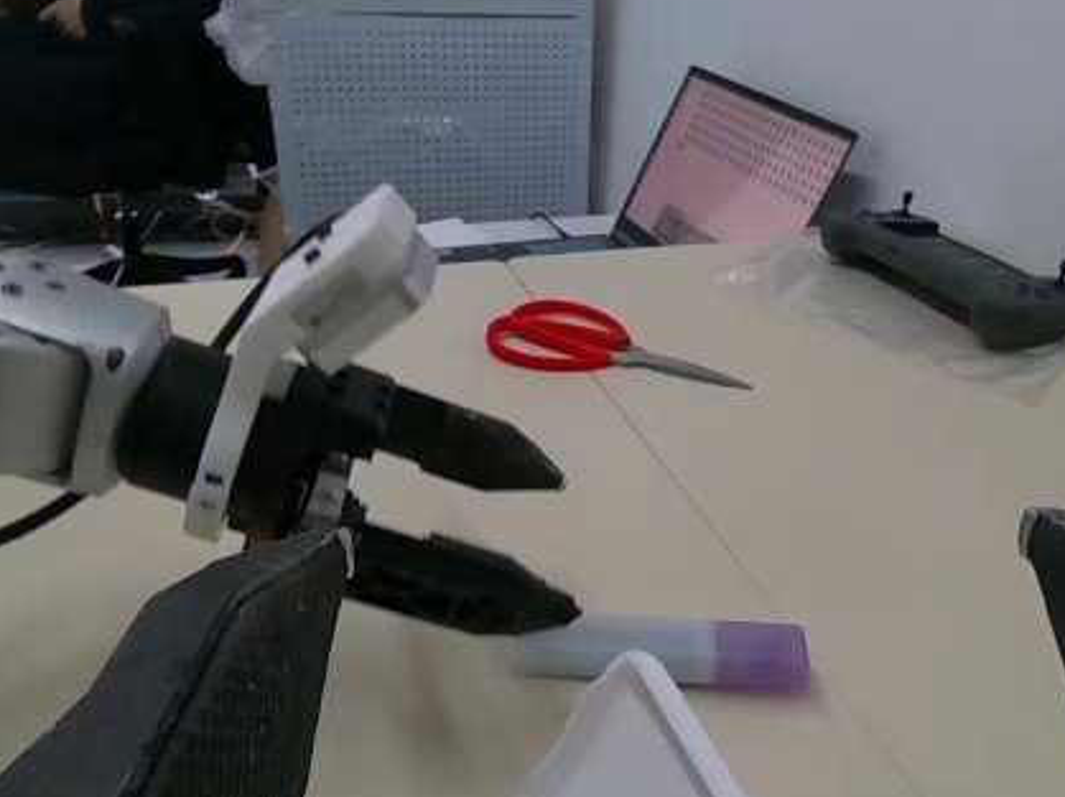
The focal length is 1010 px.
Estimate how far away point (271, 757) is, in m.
0.079
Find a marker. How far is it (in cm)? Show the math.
Location: (704, 653)
Endpoints: (515, 645), (805, 658)
Apparent span = sqrt((805 - 515)**2 + (658 - 645)**2) = 290 px
True span ~ 10.9 cm
Distance = focal length * true span / apparent span = 1010 * 10.9 / 290 = 38.0 cm
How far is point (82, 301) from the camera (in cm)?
28.1
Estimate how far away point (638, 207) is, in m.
1.321
